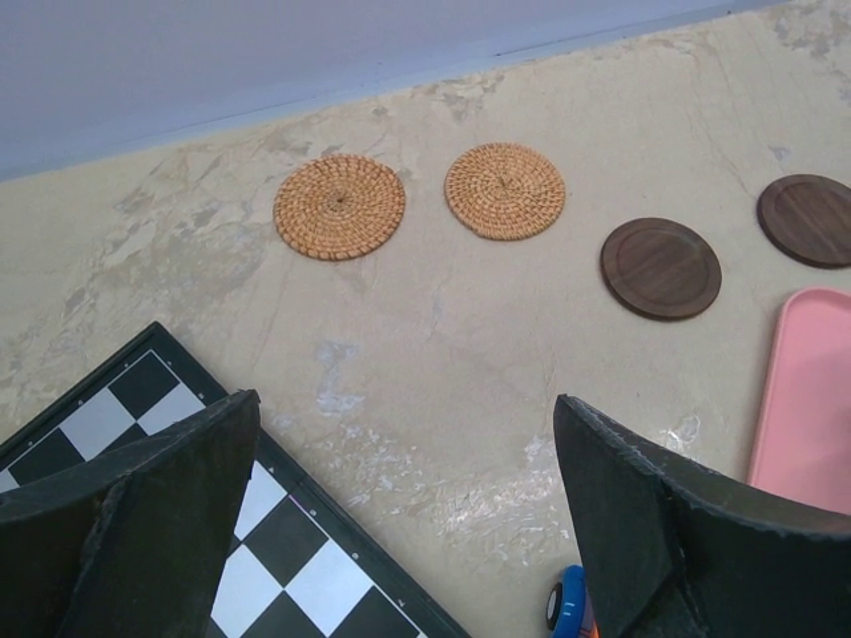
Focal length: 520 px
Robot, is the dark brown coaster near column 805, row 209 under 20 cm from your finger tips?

No

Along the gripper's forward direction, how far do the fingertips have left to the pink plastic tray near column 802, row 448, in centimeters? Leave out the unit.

7.8

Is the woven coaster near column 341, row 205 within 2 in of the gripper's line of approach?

No

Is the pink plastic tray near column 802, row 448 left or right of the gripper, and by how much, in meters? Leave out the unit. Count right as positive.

0.248

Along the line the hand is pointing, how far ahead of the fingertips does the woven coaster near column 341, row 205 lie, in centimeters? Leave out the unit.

27.4

